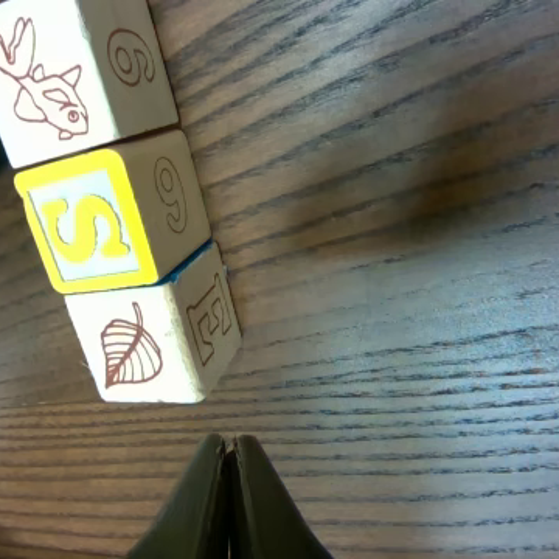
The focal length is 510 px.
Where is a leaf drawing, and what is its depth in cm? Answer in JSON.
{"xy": [132, 356], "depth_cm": 12.0}
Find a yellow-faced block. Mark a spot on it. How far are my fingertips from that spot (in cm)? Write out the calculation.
Where the fingertips would meet: pixel (225, 462), depth ≈ 9.5 cm
Yellow-faced block: pixel (118, 225), depth ≈ 10.8 cm
Forward = object depth - fingertip depth = 10.8 - 9.5 = 1.3 cm
Right of the fingertips ≈ -2.3 cm
Down from the fingertips ≈ -4.6 cm
Distance = sqrt(forward^2 + right^2 + down^2) = sqrt(1.3^2 + (-2.3)^2 + (-4.6)^2) = 5.3 cm
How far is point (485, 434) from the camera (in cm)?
13.1
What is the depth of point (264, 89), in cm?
11.7
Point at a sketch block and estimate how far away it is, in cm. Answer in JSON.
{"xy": [64, 53], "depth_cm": 9.9}
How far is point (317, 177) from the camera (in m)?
0.120
